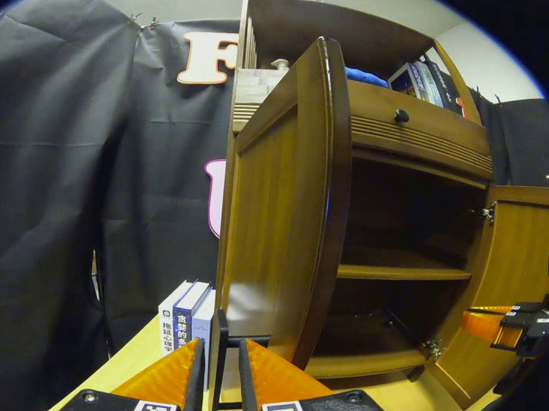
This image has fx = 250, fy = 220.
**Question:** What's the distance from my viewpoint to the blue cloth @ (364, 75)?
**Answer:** 402 mm

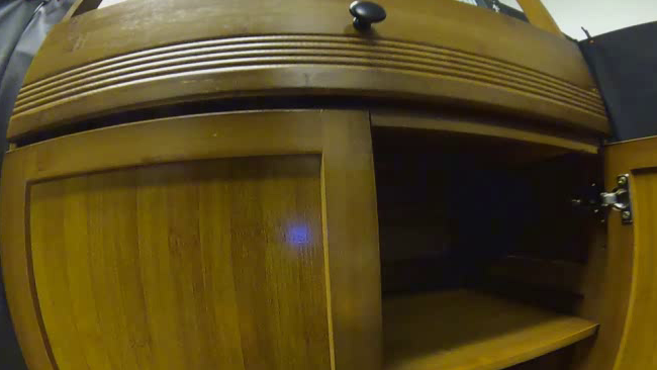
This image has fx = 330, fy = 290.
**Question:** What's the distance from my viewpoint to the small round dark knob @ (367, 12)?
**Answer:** 207 mm

